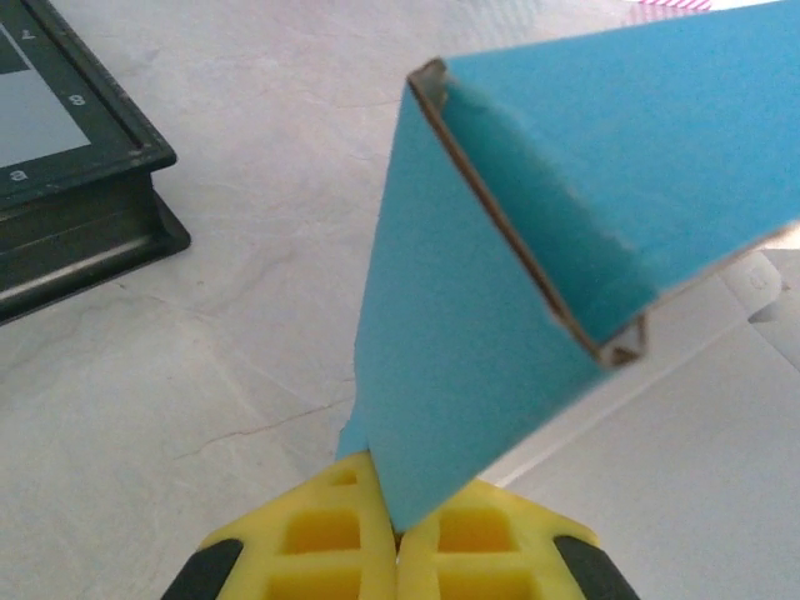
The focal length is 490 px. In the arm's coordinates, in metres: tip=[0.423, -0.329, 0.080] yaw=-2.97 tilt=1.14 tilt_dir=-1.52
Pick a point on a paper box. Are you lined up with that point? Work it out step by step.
Paper box: at (573, 178)
Spot straight below the gripper: (397, 487)
Error right in the image ≈ -0.002 m
Error up in the image ≈ 0.006 m
Image right, in the arm's axes = (cos(yaw), sin(yaw)) = (cos(-2.97), sin(-2.97)) = (-0.985, -0.171)
Image up, in the arm's axes = (-sin(yaw), cos(yaw)) = (0.171, -0.985)
Move = error right * image right + error up * image up = -0.002 * (-0.985, -0.171) + 0.006 * (0.171, -0.985) = (0.003, -0.006) m
New position = tip + move = (0.423, -0.329) + (0.003, -0.006) = (0.426, -0.335) m
Length of the move = sqrt(0.003^2 + (-0.006)^2) = 0.007 m
Lined up (within 0.02 m)? 0.007 < 0.02, so yes
